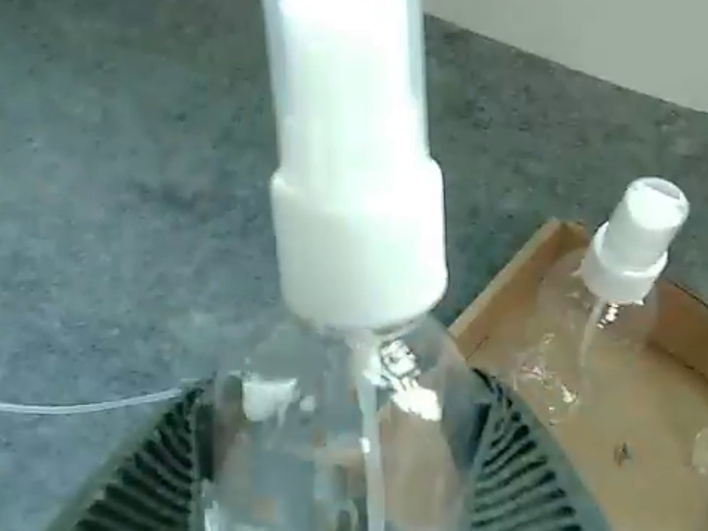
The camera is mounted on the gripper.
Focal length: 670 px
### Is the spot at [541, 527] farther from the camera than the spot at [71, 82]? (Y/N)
N.

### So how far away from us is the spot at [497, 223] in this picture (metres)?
From the lens, the spot at [497, 223] is about 0.353 meters away.

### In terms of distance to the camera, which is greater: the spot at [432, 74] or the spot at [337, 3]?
For the spot at [432, 74] versus the spot at [337, 3], the deeper object is the spot at [432, 74].

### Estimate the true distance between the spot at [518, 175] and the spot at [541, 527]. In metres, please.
The estimated distance from the spot at [541, 527] to the spot at [518, 175] is 0.303 meters.

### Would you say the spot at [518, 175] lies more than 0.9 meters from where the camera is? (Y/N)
N.

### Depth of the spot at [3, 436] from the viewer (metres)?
In camera coordinates, the spot at [3, 436] has a depth of 0.304 meters.

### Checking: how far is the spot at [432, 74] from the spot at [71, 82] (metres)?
Going straight from the spot at [432, 74] to the spot at [71, 82] covers 0.223 meters.

